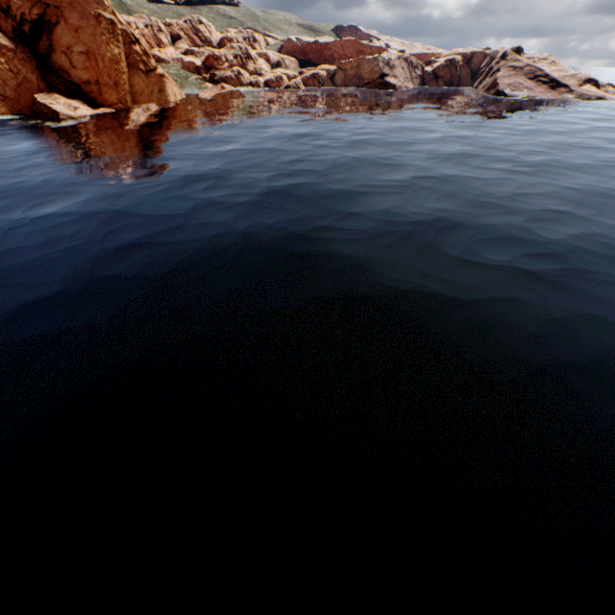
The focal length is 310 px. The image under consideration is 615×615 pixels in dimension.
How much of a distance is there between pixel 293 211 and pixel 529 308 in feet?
49.2

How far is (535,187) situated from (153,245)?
30329 mm

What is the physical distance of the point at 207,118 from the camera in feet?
161

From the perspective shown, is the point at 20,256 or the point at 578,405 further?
the point at 20,256

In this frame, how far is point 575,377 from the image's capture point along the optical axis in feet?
35.6

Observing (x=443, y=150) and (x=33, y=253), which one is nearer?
(x=33, y=253)

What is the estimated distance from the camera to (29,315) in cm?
1279

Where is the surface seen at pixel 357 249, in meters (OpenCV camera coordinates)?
(2.88, -3.32, 17.56)

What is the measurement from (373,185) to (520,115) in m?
52.6

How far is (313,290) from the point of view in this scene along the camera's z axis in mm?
14484

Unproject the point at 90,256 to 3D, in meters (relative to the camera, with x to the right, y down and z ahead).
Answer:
(-11.62, -2.76, 16.48)

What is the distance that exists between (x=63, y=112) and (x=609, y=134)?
81.9m

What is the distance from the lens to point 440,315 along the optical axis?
43.4 ft

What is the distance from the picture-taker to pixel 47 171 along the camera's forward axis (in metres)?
27.4

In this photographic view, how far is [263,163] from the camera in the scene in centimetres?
3027

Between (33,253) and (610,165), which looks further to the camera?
(610,165)

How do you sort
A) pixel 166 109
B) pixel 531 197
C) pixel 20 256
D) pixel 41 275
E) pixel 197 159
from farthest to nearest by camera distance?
pixel 166 109, pixel 197 159, pixel 531 197, pixel 20 256, pixel 41 275

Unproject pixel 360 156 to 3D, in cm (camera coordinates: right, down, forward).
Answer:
(575, -1632, 3316)

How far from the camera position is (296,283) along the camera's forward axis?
14898 mm

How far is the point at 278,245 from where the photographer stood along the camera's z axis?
1777 cm

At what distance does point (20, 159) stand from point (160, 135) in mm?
14942

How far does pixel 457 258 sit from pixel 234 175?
2024 cm

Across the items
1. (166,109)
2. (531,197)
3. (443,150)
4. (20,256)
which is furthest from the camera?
(166,109)
